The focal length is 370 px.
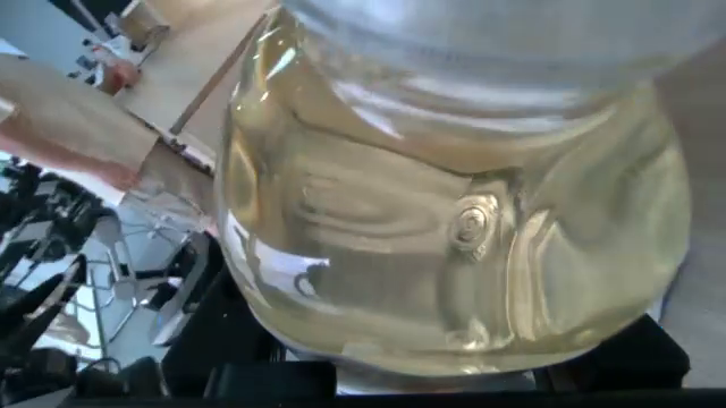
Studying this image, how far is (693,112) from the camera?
0.415 m

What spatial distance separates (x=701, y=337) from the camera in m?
0.316

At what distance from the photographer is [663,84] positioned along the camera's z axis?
450 millimetres

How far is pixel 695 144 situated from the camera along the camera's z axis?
39.6 centimetres

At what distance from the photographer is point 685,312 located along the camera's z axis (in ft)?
1.083

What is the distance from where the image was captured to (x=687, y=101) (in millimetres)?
425

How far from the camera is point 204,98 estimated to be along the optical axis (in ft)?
2.478
